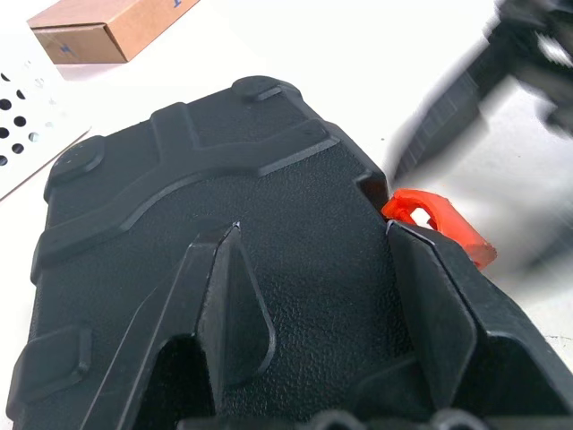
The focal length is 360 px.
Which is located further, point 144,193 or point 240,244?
point 144,193

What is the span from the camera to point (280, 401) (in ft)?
0.272

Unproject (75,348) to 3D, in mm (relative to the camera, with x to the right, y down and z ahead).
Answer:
(-61, 38, 102)

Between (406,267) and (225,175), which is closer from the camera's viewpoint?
(406,267)

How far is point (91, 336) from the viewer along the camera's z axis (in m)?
0.106

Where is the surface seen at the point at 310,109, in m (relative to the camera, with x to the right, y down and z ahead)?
(0.011, -0.049, 0.160)

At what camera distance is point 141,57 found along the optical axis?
0.332 metres

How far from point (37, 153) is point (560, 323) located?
0.326 metres

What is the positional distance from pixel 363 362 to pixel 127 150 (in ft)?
0.468

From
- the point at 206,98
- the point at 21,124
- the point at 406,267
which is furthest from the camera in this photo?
the point at 21,124

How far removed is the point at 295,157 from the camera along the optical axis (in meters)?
0.134

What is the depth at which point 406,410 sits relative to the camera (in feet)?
0.247

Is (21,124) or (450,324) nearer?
(450,324)

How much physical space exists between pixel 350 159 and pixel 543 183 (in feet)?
0.321

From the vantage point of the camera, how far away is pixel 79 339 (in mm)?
103

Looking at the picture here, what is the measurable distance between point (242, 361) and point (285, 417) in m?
0.016

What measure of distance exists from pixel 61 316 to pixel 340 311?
0.090 metres

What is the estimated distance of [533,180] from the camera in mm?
160

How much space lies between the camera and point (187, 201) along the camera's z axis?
0.437 ft

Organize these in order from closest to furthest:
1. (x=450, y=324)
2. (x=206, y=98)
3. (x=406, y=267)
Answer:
1. (x=450, y=324)
2. (x=406, y=267)
3. (x=206, y=98)

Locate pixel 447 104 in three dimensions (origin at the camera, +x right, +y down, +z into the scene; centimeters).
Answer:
(6.6, -4.6, 14.3)

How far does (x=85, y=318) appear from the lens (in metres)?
0.111
